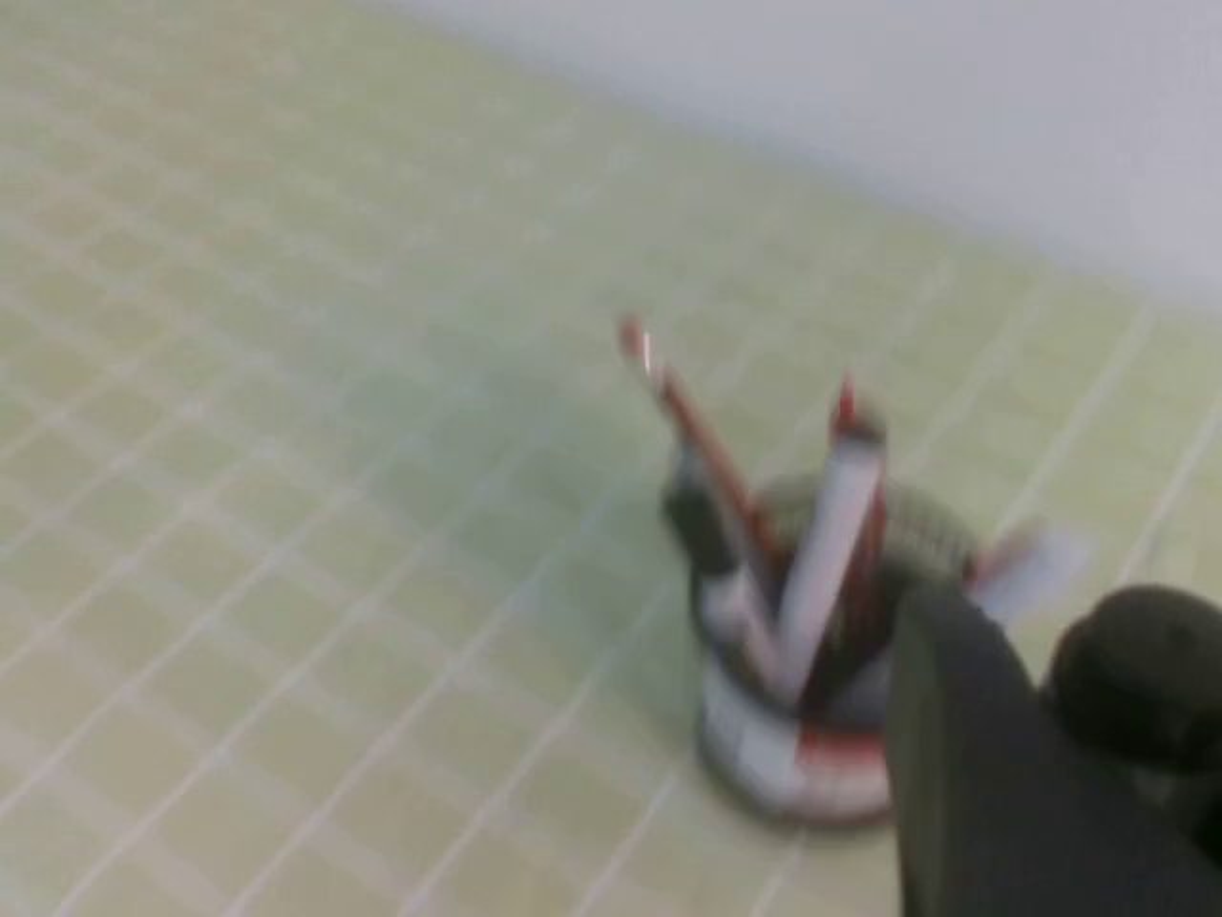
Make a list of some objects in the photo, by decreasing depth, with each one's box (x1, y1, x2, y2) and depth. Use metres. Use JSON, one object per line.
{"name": "pen holder cup", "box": [689, 480, 978, 827], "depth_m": 0.363}
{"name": "white marker", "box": [664, 483, 777, 688], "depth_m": 0.333}
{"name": "white marker", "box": [670, 443, 771, 602], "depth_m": 0.330}
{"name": "white marker", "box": [779, 430, 884, 701], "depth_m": 0.327}

